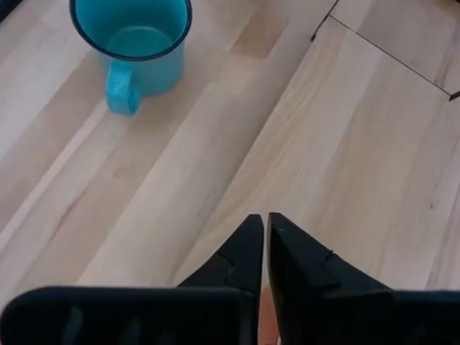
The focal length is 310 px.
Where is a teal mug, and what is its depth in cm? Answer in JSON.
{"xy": [134, 30], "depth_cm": 38.1}
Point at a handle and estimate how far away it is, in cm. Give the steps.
Location: (122, 92)
Endpoints: (122, 62), (122, 113)
Size in pixels = 113 - 62 = 51 px
True size ≈ 5.3 cm
Distance = focal length · true size / size in pixels = 310 · 5.3 / 51 = 32.2 cm
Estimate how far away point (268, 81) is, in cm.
41.8
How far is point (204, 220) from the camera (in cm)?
36.5
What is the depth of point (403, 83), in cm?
41.0
